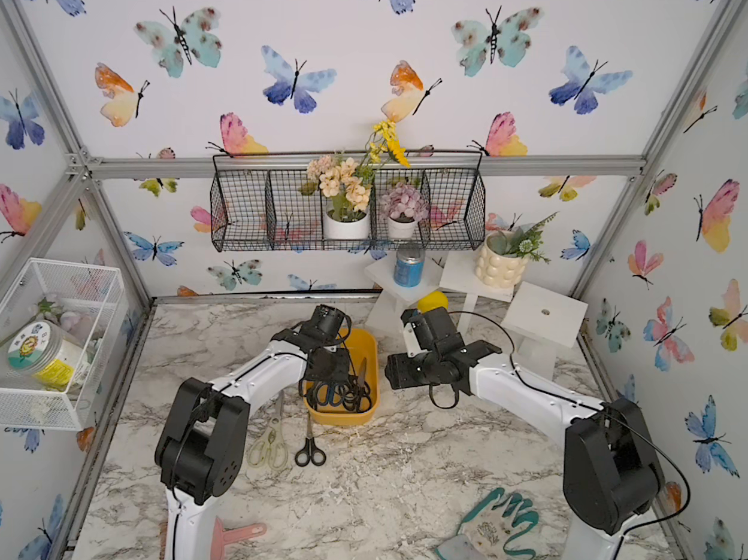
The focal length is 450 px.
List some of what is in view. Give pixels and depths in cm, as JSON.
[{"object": "round green labelled tin", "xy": [52, 355], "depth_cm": 64.4}, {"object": "purple flowers in white pot", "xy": [402, 206], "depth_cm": 89.7}, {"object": "yellow artificial flower stem", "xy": [385, 139], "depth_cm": 83.3}, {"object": "cream flowers in white pot", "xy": [345, 187], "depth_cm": 82.3}, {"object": "succulent in cream bubble pot", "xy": [503, 256], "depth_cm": 87.9}, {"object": "green white work glove", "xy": [482, 538], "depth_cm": 82.8}]
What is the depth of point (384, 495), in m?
0.90
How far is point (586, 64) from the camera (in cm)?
83.3
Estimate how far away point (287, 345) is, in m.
0.71
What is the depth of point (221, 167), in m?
0.94
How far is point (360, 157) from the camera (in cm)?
84.9
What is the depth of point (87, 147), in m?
0.94
